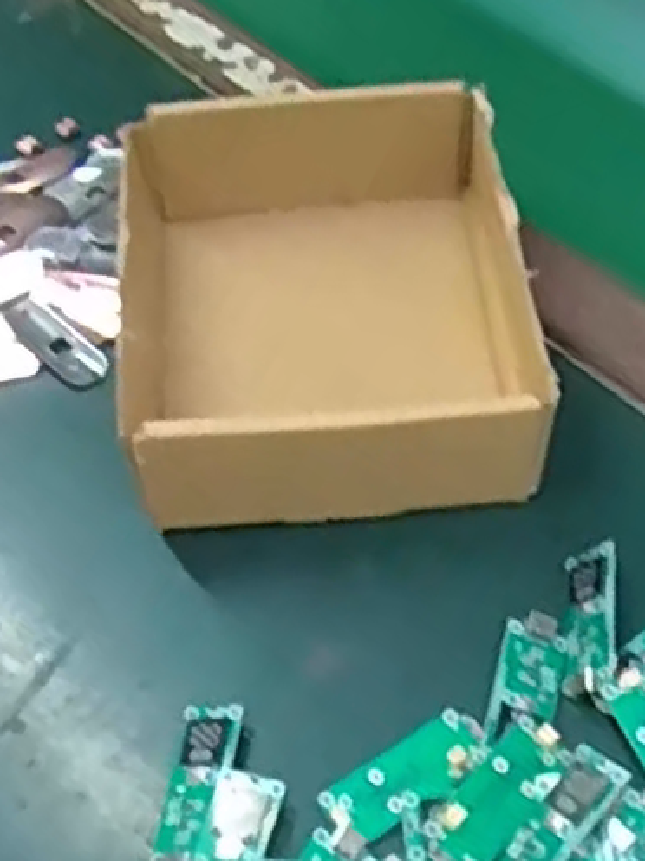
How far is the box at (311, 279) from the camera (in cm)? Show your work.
Endpoints: (337, 89), (337, 521)
Real size ≈ 15.7 cm
Apparent size = 521 − 89 = 432 px
Focal length ≈ 1180 px
Distance from the camera = focal length × real size ÷ apparent size = 1180 × 15.7 ÷ 432 = 42.9 cm
